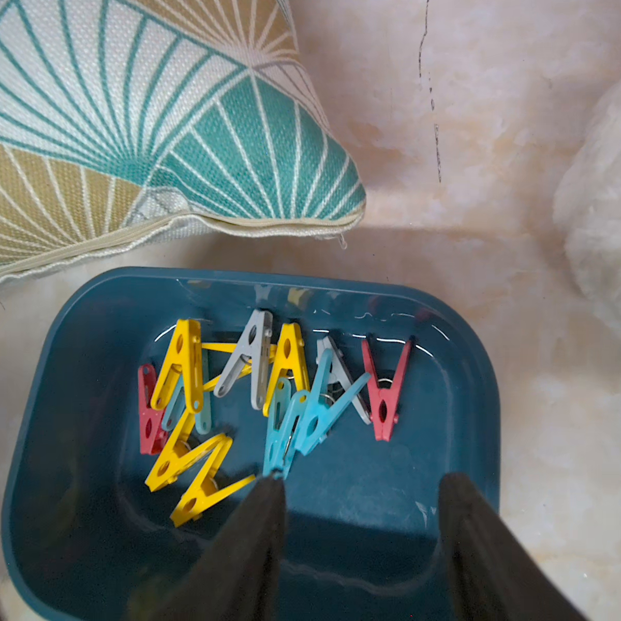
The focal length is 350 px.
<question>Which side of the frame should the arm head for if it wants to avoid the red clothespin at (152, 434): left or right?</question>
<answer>right</answer>
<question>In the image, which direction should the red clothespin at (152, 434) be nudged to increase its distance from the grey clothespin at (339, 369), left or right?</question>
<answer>left</answer>
